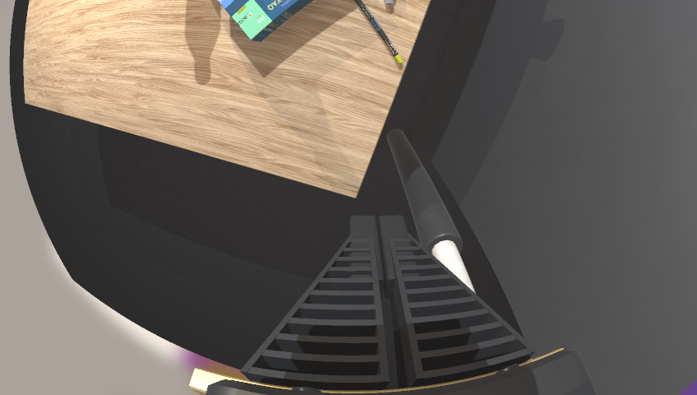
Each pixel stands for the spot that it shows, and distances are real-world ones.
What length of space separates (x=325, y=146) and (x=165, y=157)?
1.428 metres

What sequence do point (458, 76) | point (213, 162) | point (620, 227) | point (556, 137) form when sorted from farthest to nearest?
point (213, 162), point (458, 76), point (556, 137), point (620, 227)

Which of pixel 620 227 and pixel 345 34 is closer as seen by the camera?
pixel 620 227

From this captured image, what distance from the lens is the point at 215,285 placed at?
6.201ft

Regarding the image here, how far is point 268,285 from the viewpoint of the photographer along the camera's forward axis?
182.7cm

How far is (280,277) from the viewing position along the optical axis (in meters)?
1.763

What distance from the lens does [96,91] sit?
0.339 meters

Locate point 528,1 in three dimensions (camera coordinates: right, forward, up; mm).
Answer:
(486, 397, 531)

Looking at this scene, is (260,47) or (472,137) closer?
(260,47)

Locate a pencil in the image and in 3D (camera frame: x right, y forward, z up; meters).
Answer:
(380, 30), at (0.047, 0.309, 0.245)

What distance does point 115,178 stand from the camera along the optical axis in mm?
1365

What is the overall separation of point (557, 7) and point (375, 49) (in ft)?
1.556

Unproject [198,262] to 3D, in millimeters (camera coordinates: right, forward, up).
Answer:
(-1236, 1749, -531)

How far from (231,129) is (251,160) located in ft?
0.223

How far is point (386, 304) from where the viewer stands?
6.189 feet

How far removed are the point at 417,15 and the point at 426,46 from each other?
818 mm

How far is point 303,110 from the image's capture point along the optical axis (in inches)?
15.15

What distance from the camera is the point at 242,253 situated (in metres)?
1.656
